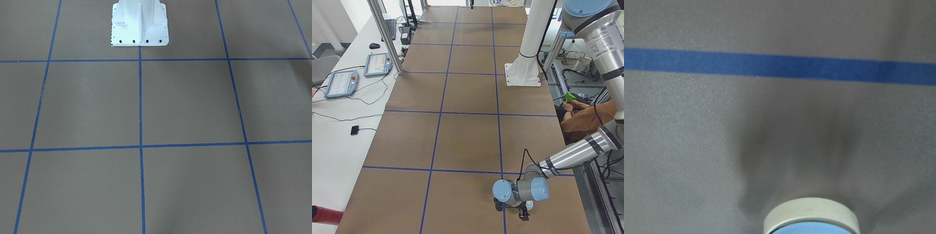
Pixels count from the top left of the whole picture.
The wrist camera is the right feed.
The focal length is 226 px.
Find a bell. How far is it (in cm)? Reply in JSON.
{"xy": [811, 216], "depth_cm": 13.4}
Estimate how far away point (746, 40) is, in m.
0.097
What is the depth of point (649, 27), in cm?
9.6
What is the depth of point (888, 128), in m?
0.116
